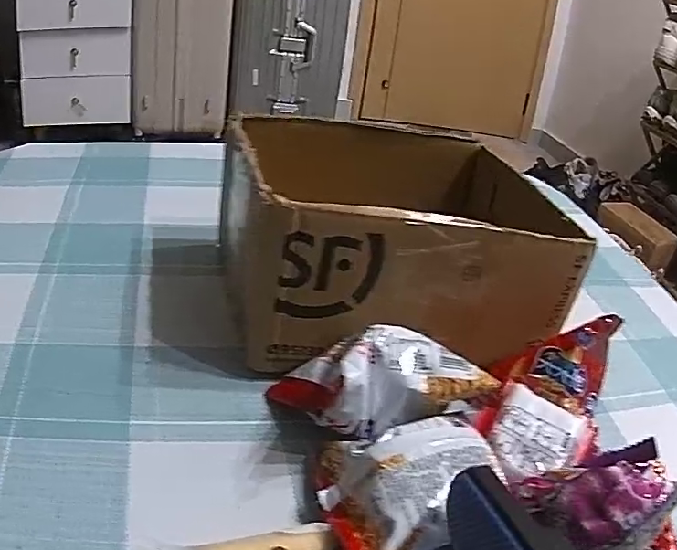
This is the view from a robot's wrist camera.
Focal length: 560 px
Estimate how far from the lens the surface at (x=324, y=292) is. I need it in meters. 0.307 meters.
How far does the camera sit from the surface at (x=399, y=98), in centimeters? 263.1 centimeters.
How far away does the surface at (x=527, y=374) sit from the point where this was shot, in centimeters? 33.3 centimeters.
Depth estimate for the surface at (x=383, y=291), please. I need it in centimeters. 31.3 centimeters.
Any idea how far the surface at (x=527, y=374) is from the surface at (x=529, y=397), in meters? 0.029 meters.
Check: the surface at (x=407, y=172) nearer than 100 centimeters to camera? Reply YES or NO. YES.
